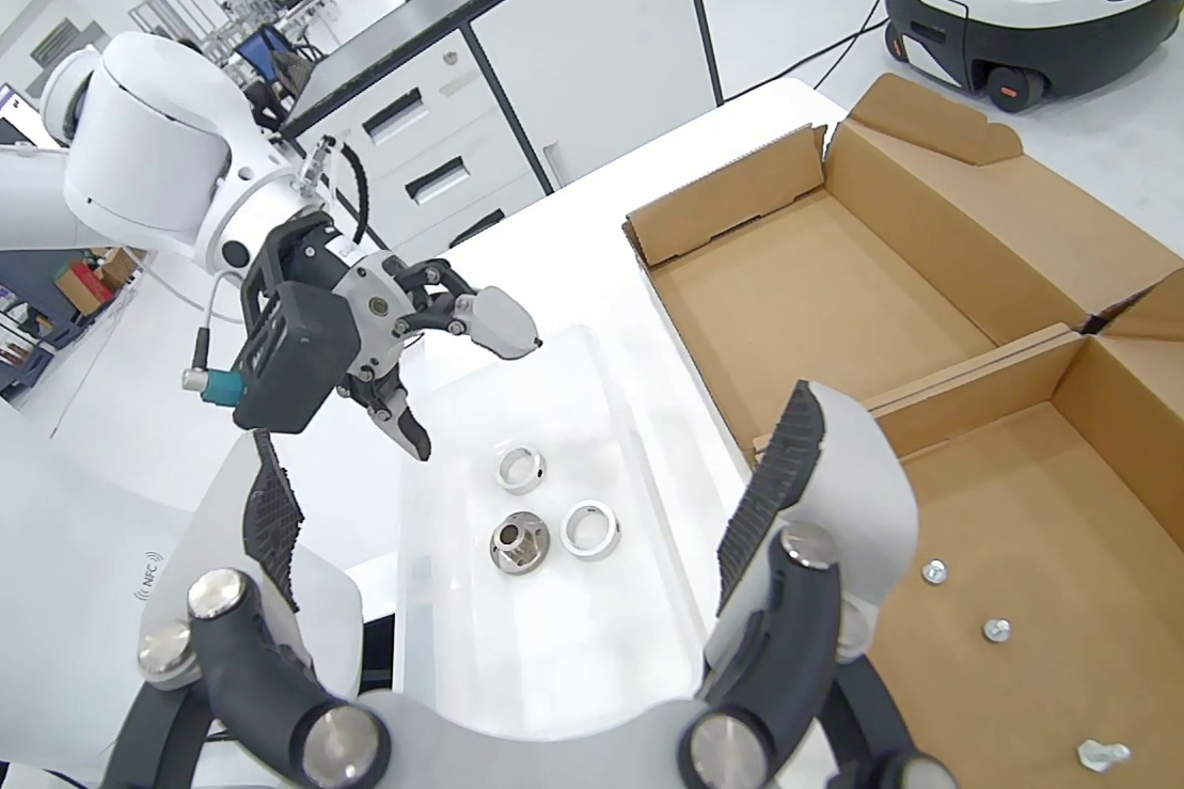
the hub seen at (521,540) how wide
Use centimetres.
5.5 cm.
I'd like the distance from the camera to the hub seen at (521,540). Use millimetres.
433 mm.
